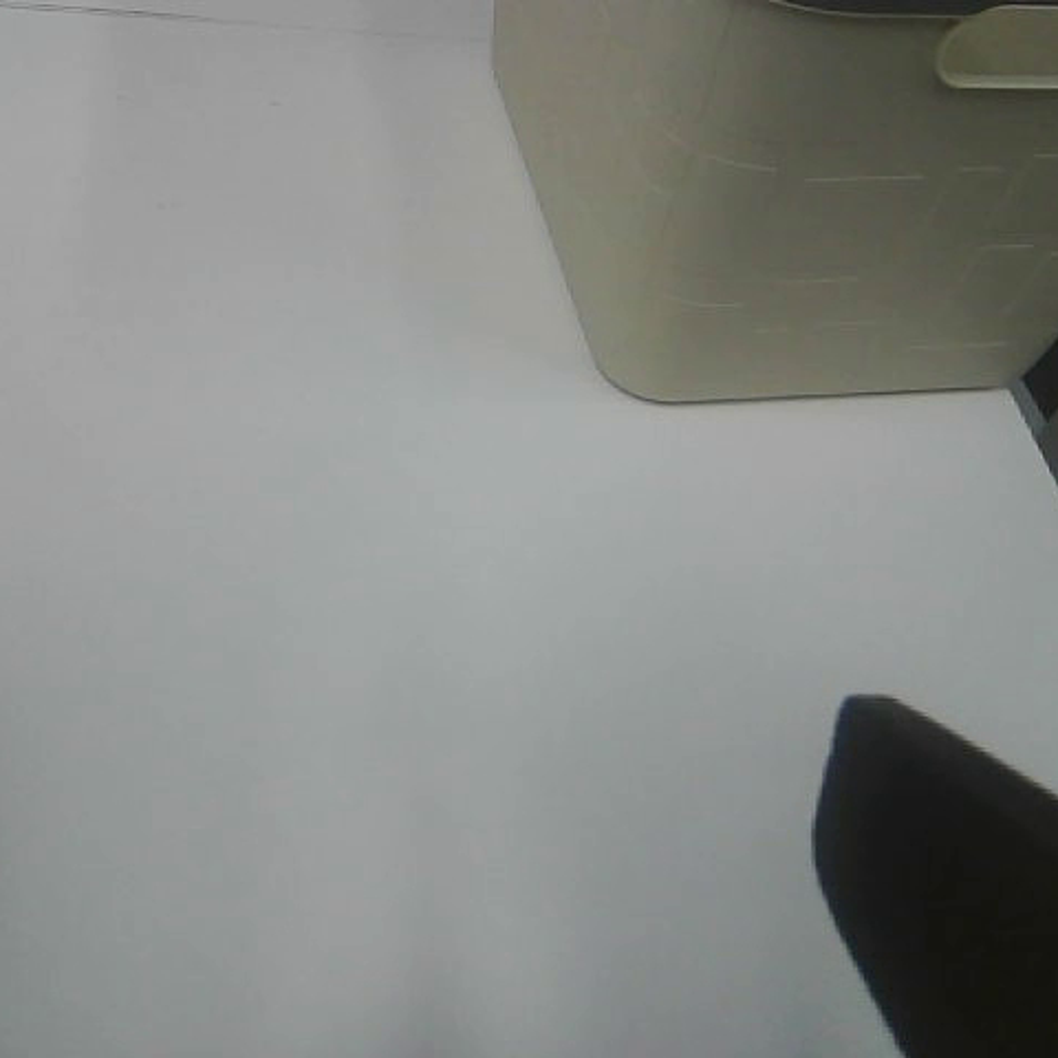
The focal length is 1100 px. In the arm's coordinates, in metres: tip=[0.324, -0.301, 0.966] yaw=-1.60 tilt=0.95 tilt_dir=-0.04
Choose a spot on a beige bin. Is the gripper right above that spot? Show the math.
Beige bin: at (794, 201)
Spot straight below the gripper: below the picture
Error right in the picture: about 0.151 m
Error up in the picture: about 0.269 m
Picture right, in the arm's axes = (cos(yaw), sin(yaw)) = (cos(-1.60), sin(-1.60)) = (-0.029, -1.000)
Picture up, in the arm's axes = (-sin(yaw), cos(yaw)) = (1.000, -0.029)
Move = error right * picture right + error up * picture up = 0.151 * (-0.029, -1.000) + 0.269 * (1.000, -0.029) = (0.265, -0.159) m
Target = tip + move = (0.324, -0.301) + (0.265, -0.159) = (0.589, -0.460) m
Distance to move = sqrt(0.265^2 + (-0.159)^2) = 0.309 m
Lined up (within 0.02 m)? 0.309 >= 0.02, so no
